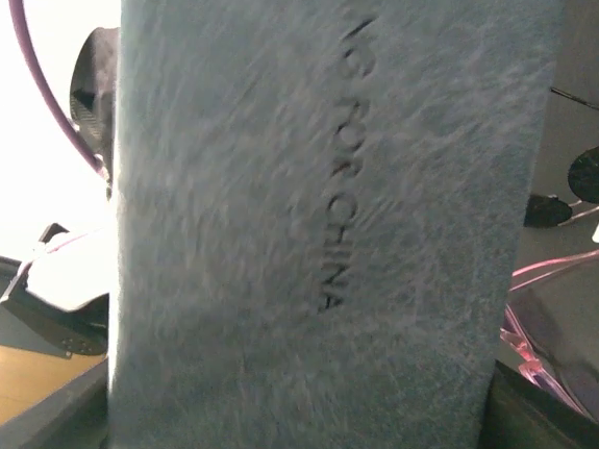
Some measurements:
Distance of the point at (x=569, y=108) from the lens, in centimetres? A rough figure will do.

Around 39 centimetres.

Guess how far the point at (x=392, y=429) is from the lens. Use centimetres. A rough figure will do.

It's about 7 centimetres away.

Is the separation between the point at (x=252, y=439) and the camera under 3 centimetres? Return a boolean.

False

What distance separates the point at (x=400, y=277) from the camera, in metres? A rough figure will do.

I'd say 0.07 metres.

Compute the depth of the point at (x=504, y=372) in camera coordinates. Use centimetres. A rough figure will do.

8 centimetres.

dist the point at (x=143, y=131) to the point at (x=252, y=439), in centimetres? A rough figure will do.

Around 6 centimetres.

